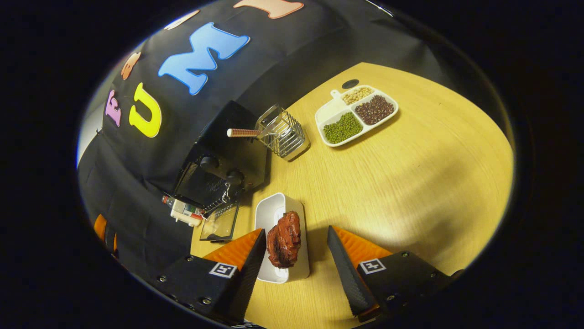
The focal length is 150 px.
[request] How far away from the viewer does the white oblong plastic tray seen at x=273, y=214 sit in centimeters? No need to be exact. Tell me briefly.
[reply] It's roughly 25 centimeters from the lens.
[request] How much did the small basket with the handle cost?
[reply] Can't tell from the photo
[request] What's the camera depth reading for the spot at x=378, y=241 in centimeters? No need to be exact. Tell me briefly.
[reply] The depth is 12 centimeters.
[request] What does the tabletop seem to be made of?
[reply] Light-coloured wood or wood laminate
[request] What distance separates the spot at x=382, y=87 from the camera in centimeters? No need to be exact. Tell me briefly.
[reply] It's about 23 centimeters away.
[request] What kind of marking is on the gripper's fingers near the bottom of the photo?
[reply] Black and white square markers
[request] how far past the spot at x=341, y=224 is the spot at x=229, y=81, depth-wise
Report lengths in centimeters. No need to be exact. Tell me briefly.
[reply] 23 centimeters, approximately.
